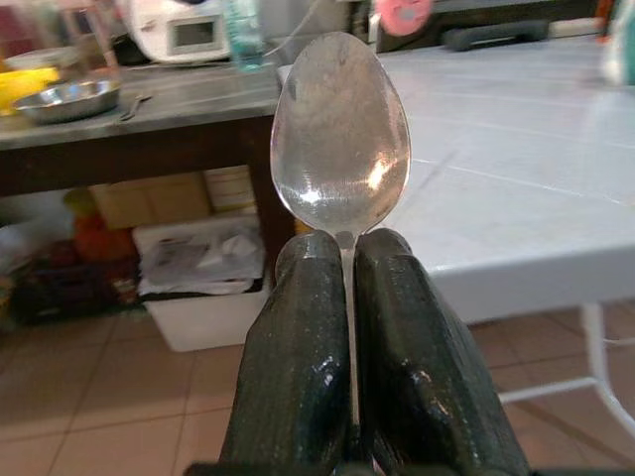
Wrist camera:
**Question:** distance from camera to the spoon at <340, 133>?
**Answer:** From the lens, the spoon at <340, 133> is about 0.118 metres away.

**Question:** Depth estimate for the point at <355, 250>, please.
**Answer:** The point at <355, 250> has a depth from the camera of 0.097 metres.

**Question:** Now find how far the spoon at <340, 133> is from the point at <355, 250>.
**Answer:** The segment joining the point at <355, 250> and the spoon at <340, 133> has a length of 0.039 metres.

